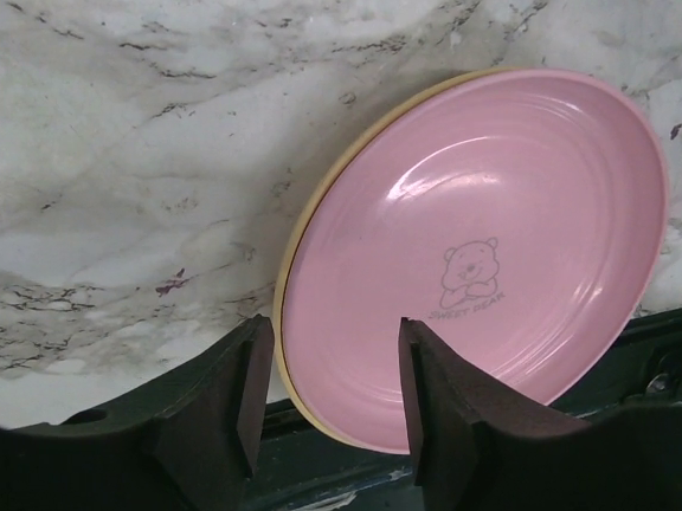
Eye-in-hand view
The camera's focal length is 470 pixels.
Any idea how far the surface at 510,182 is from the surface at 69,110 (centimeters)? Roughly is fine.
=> 18
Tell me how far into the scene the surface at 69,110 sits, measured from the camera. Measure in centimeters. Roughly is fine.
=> 15
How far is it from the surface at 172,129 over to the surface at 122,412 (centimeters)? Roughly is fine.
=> 12
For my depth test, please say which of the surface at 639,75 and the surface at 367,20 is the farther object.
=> surface at 639,75
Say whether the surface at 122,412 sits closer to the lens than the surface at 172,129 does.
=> Yes.
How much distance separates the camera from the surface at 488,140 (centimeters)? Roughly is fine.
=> 20
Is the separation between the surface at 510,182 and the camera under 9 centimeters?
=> No.
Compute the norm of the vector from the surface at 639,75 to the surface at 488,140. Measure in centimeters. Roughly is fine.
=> 11
